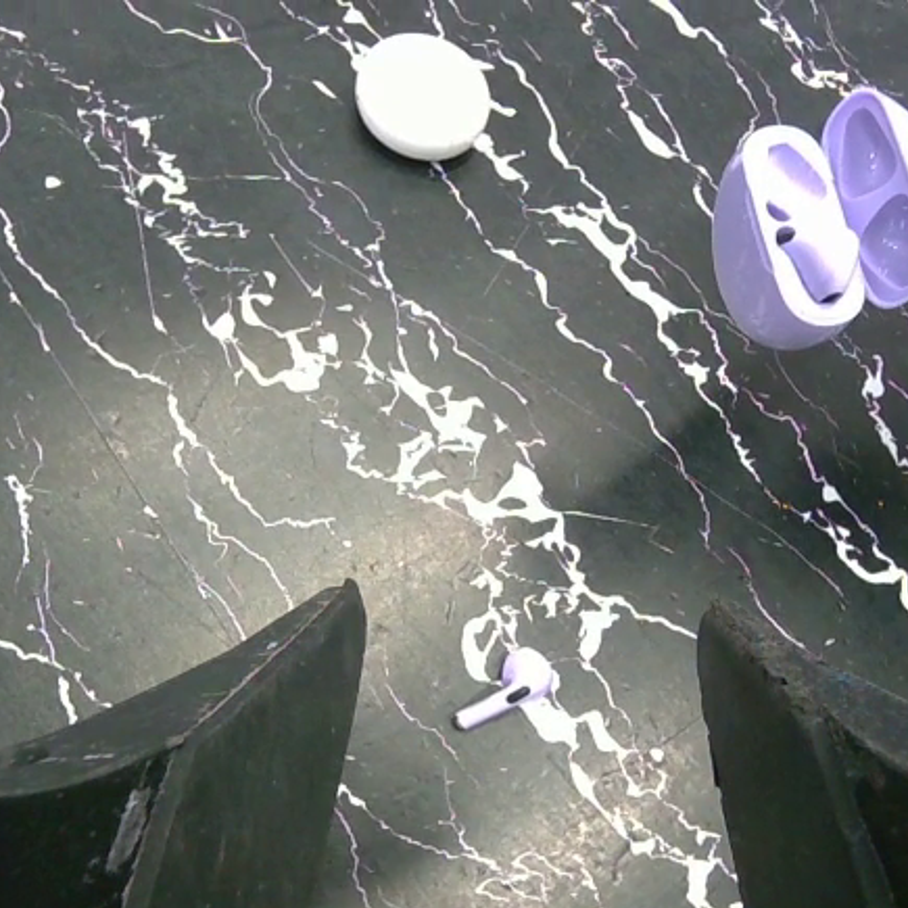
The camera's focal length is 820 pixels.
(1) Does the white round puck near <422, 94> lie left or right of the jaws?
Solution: left
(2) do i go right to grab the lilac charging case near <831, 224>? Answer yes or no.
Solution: yes
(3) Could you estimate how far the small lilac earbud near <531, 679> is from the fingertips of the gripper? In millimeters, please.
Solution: 106 mm
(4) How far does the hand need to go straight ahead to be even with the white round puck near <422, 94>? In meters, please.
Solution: 0.224 m
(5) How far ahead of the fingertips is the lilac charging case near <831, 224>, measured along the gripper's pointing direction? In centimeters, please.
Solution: 7.7 cm
